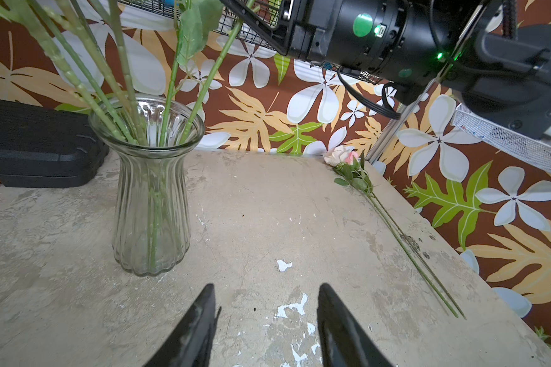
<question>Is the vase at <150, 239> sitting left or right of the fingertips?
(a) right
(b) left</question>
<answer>b</answer>
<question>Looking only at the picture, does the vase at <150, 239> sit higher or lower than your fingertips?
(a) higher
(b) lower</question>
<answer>a</answer>
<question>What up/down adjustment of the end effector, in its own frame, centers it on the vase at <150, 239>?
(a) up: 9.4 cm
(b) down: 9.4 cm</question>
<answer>b</answer>
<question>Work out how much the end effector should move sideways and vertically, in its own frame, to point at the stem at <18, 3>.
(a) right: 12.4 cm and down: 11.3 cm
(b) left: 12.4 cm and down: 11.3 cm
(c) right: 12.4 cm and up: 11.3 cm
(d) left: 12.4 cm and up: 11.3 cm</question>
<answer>d</answer>
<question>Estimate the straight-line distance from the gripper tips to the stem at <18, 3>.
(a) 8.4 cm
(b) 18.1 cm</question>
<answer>b</answer>
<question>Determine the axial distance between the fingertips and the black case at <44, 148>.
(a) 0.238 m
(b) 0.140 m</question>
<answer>a</answer>
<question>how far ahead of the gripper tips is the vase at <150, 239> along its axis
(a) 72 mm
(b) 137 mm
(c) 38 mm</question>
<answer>b</answer>
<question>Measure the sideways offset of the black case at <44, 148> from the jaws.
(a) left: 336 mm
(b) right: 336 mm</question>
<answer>a</answer>
